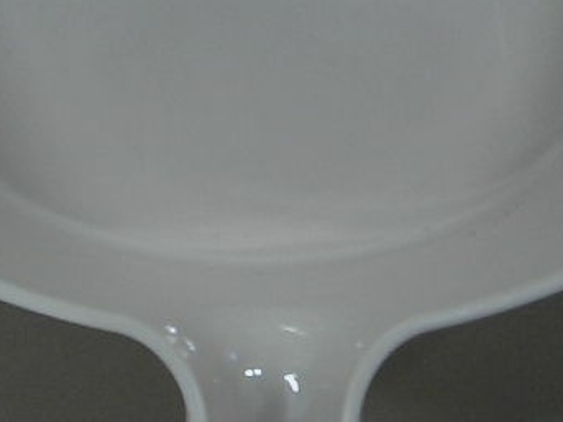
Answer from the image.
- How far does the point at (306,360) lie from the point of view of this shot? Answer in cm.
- 14.6 centimetres
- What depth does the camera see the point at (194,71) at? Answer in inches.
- 7.6 inches
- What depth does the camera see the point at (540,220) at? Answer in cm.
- 16.8 centimetres
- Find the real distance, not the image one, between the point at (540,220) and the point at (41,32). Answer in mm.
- 127 millimetres
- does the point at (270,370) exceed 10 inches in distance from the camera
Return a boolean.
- False
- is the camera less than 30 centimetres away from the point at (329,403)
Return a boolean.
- True
